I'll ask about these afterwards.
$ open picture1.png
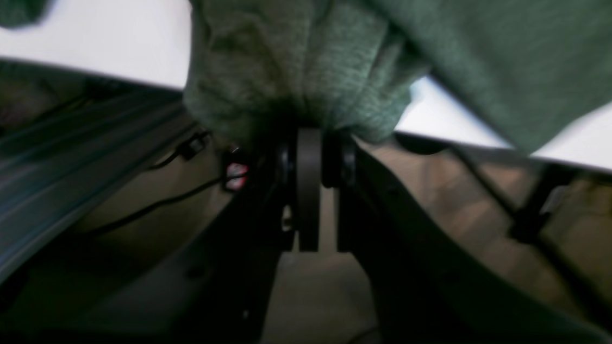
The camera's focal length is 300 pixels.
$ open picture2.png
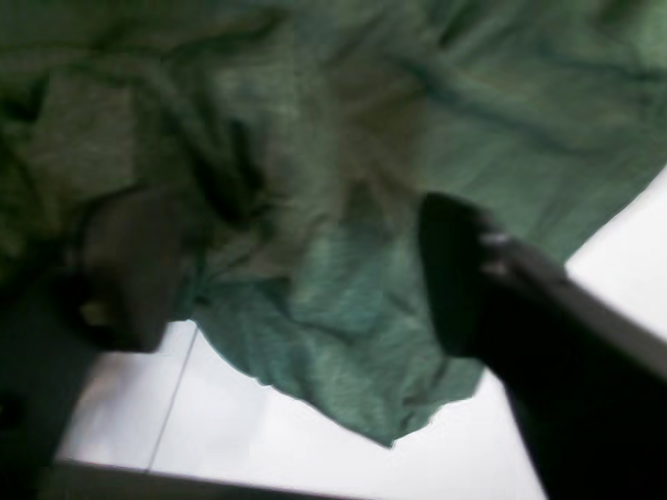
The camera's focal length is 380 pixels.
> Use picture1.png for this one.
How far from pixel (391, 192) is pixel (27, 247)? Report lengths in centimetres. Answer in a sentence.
Taking depth into account, pixel (27, 247) and pixel (391, 192) are 22.8 centimetres apart.
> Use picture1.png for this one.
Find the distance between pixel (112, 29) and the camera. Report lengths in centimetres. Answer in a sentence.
The camera sees pixel (112, 29) at a depth of 12.9 centimetres.
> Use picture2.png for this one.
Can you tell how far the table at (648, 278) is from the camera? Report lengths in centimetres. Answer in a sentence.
Relative to the camera, the table at (648, 278) sits at a depth of 24.2 centimetres.
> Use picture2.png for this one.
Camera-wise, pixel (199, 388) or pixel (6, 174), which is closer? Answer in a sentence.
Depth-wise, of pixel (199, 388) and pixel (6, 174), the nearer is pixel (6, 174).
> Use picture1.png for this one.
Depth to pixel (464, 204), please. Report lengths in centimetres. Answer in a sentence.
Measured from the camera, pixel (464, 204) is 102.8 centimetres away.
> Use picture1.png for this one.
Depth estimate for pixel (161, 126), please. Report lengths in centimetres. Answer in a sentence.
From the lens, pixel (161, 126) is about 33.2 centimetres away.
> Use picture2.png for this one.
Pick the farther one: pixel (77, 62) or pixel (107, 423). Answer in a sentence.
Checking pixel (77, 62) against pixel (107, 423), the farther from the camera turns out to be pixel (107, 423).
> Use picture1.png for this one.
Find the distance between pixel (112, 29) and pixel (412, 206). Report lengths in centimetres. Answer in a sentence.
The vector from pixel (112, 29) to pixel (412, 206) has a length of 14.0 centimetres.
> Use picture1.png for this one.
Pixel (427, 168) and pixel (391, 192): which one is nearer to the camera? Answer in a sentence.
Between pixel (427, 168) and pixel (391, 192), the one closer to the camera is pixel (391, 192).
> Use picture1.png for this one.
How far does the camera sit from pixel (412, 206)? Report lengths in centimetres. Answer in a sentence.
The camera is separated from pixel (412, 206) by 7.5 centimetres.
